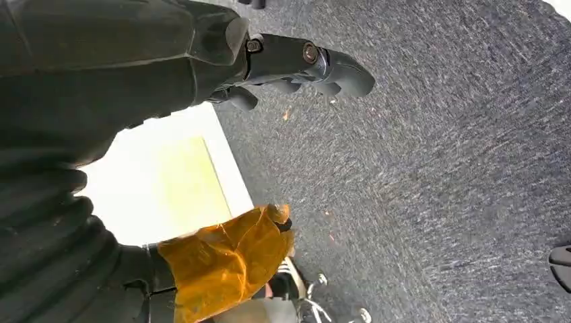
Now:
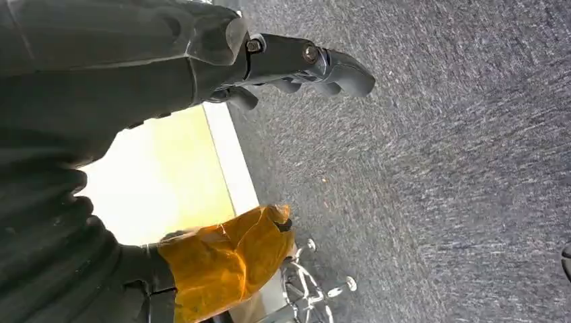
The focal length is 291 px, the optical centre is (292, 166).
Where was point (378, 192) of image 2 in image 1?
[377, 220]
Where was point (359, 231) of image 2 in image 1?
[365, 260]
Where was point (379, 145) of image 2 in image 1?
[372, 175]
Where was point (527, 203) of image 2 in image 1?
[510, 216]
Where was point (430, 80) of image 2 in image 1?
[407, 112]
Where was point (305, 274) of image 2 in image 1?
[319, 311]
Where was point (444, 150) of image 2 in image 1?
[430, 174]
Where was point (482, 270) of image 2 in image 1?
[484, 286]
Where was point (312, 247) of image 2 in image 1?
[324, 282]
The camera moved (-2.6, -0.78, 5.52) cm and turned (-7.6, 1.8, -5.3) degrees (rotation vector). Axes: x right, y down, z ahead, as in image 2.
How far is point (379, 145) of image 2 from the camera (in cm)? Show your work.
In image 1: (372, 175)
Lens distortion: small
Without the rotation = (372, 175) rotated by (7.6, -1.8, 5.3) degrees = (363, 143)
Shift in x = 363 − 379 = -16 px
Pixels from centre = 363 − 292 = 71 px
Depth = (focal length × move right − pixels from centre × move ahead) ÷ shift = (291 × (-2.6) − 71 × 5.52) ÷ (-16) = (-756.6 − 391.92) ÷ (-16) = -1148.52 ÷ (-16) = 71.8 cm
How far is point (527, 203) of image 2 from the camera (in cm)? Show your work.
In image 1: (510, 216)
Lens distortion: small
Without the rotation = (510, 216) rotated by (7.6, -1.8, 5.3) degrees = (489, 195)
Shift in x = 489 − 527 = -38 px
Pixels from centre = 489 − 292 = 197 px
Depth = (focal length × move right − pixels from centre × move ahead) ÷ shift = (291 × (-2.6) − 197 × 5.52) ÷ (-38) = (-756.6 − 1087.44) ÷ (-38) = -1844.04 ÷ (-38) = 48.5 cm
